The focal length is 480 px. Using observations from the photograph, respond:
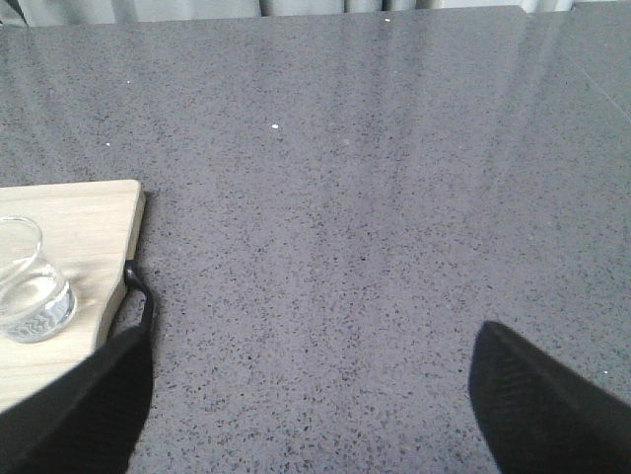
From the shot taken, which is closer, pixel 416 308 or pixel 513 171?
pixel 416 308

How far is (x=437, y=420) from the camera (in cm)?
27.3

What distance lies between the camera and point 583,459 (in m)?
0.074

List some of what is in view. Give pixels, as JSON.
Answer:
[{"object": "beaker", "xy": [30, 286]}]

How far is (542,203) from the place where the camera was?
0.395 m

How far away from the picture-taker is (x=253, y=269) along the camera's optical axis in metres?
0.346

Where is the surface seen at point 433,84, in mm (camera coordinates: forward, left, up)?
(525, -123, 154)

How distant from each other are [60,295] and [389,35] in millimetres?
487

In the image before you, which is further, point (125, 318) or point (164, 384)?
point (125, 318)

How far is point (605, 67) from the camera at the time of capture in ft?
1.814

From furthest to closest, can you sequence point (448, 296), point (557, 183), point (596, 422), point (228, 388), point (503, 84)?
point (503, 84), point (557, 183), point (448, 296), point (228, 388), point (596, 422)

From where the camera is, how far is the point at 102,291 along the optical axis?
30.9 centimetres

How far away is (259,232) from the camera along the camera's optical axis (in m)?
0.370

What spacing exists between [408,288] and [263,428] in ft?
0.437

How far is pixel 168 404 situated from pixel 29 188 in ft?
0.704

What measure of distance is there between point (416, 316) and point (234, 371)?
4.81 inches

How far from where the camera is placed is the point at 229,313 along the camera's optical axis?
32.0cm

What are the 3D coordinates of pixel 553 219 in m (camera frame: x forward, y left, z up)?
(0.384, -0.185, 0.005)
